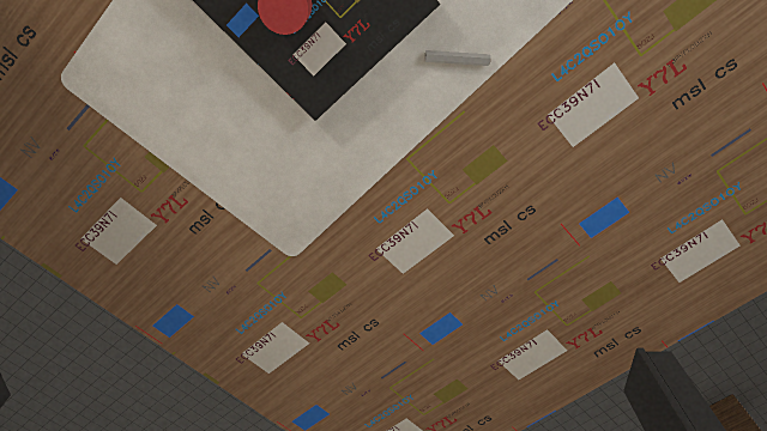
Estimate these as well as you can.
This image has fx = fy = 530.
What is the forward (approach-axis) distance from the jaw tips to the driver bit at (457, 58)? 33.4 centimeters
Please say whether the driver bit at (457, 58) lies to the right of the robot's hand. Yes
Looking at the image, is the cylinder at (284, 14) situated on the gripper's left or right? Left
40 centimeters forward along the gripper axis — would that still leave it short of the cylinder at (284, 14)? No
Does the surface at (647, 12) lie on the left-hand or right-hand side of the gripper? Right
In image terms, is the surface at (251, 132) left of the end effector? Yes
